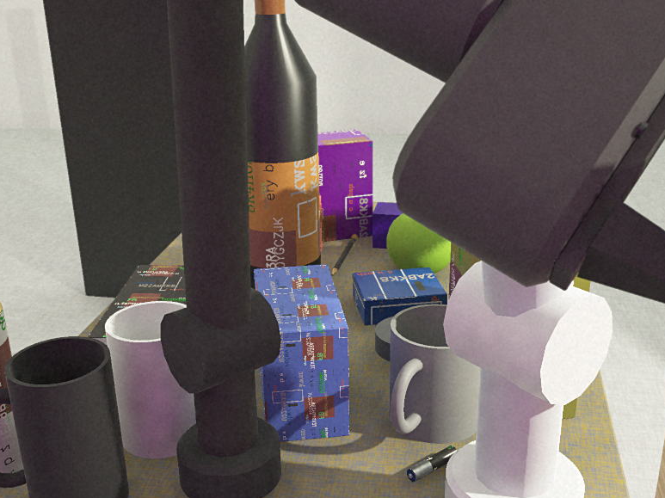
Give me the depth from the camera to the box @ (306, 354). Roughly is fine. 61 cm.
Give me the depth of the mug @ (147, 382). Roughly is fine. 59 cm.
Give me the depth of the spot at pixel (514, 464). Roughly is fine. 50 cm.
